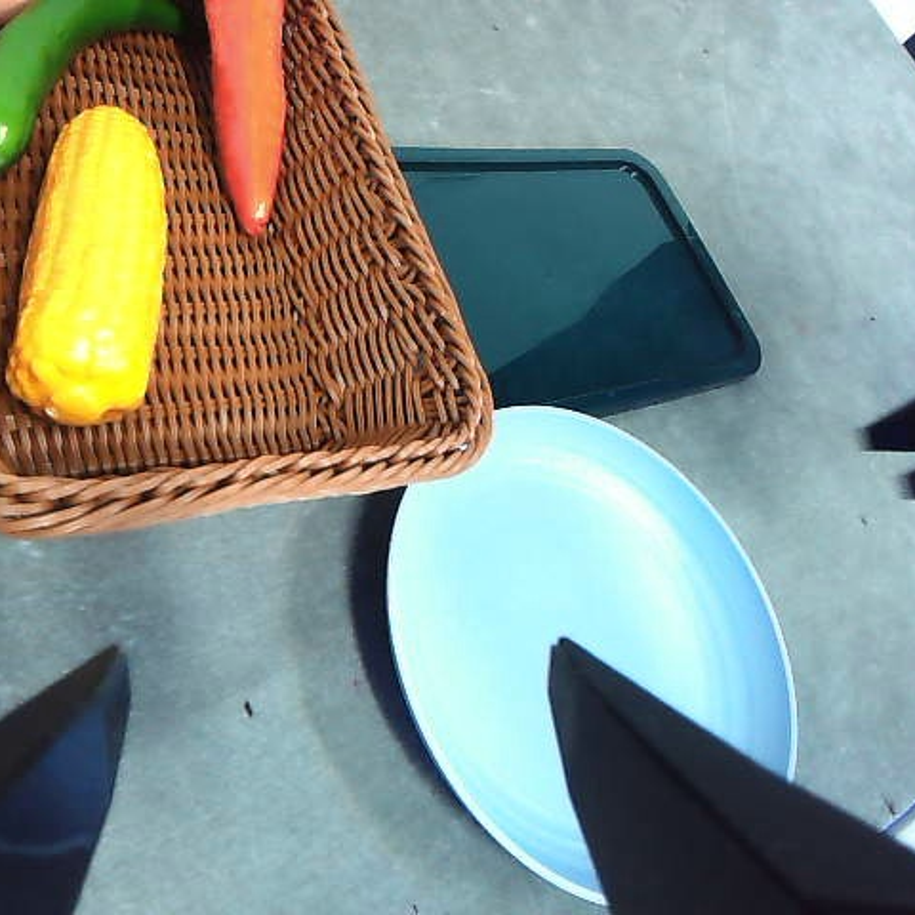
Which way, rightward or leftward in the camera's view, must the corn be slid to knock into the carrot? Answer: rightward
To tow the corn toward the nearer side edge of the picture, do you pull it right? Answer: no
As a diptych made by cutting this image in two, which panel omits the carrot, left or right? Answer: right
